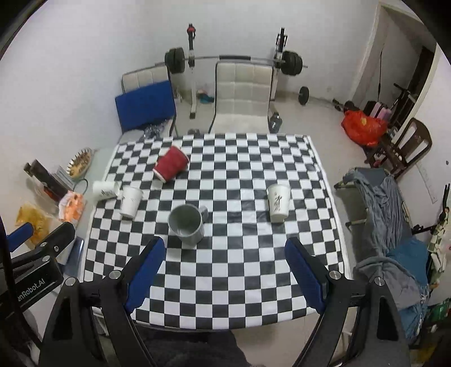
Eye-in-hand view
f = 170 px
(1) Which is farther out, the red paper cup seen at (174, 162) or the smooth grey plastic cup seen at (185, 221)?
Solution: the red paper cup
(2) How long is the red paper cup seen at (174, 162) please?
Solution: 0.115 m
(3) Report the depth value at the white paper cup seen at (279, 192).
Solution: 0.490 m
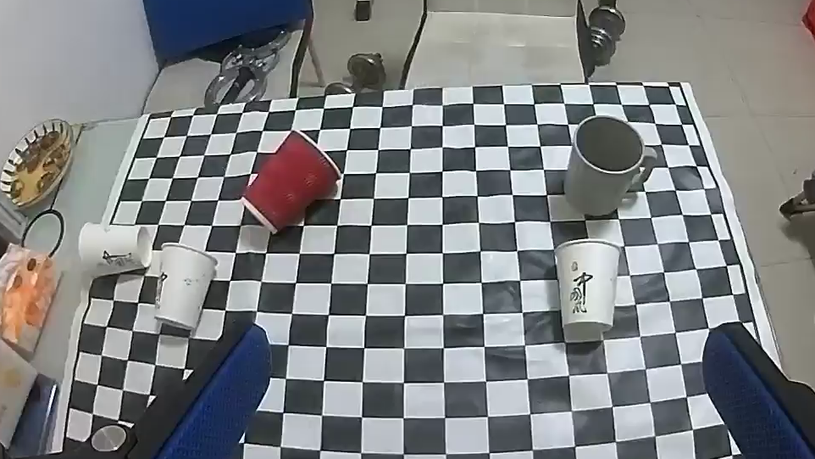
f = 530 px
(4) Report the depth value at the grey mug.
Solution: 0.632 m
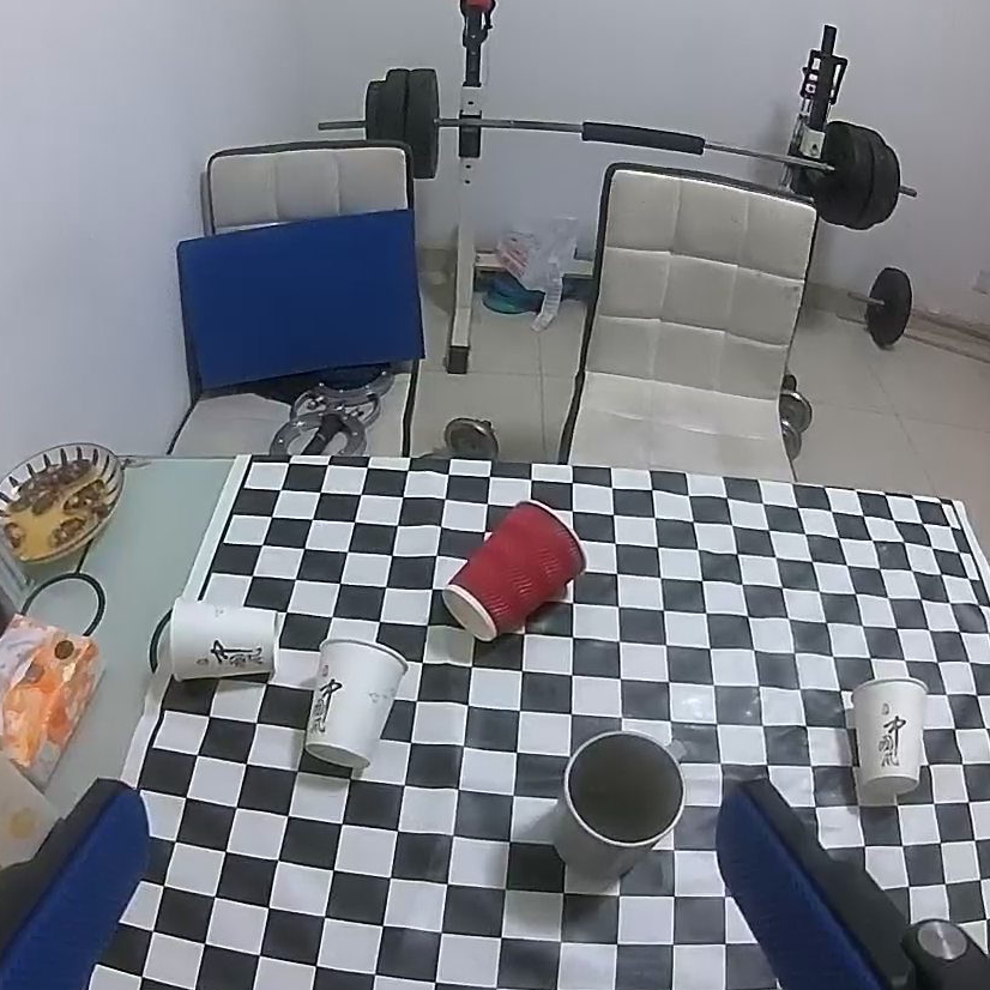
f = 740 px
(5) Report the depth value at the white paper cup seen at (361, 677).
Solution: 0.570 m
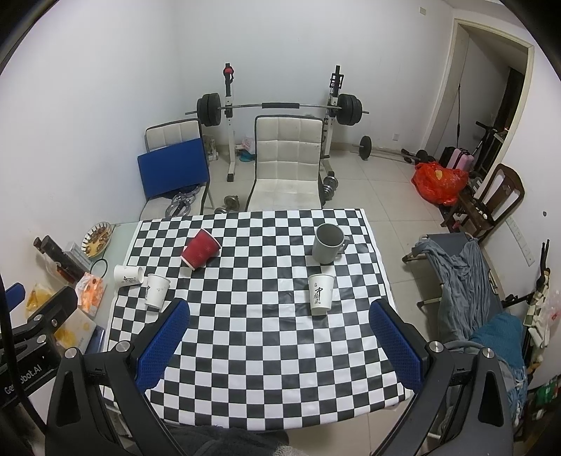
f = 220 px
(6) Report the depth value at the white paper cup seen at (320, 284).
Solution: 0.546 m
